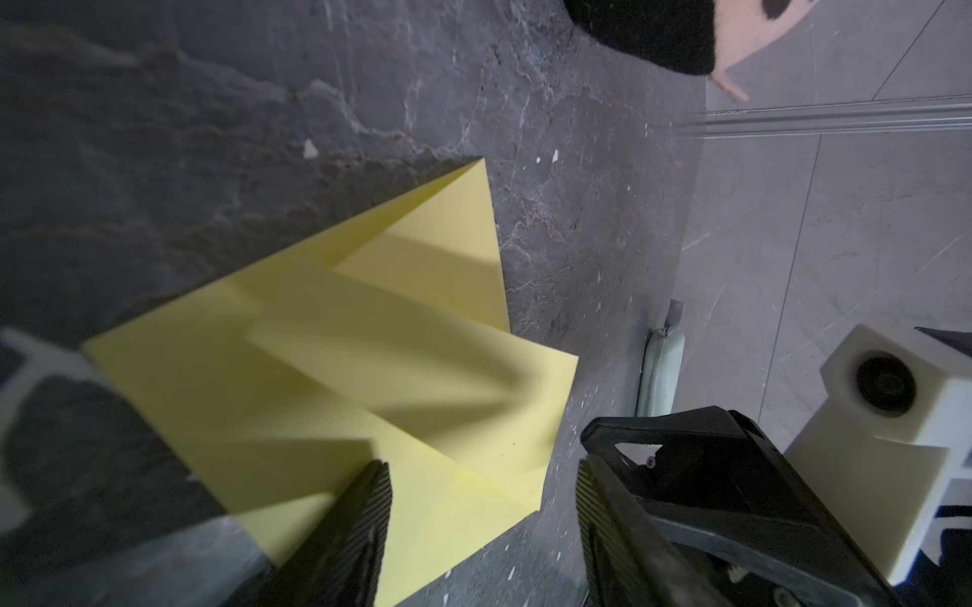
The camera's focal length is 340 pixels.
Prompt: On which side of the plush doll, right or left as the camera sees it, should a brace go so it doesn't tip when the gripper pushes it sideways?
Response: right

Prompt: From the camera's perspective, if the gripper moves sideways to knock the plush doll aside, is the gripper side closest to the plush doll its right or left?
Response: right

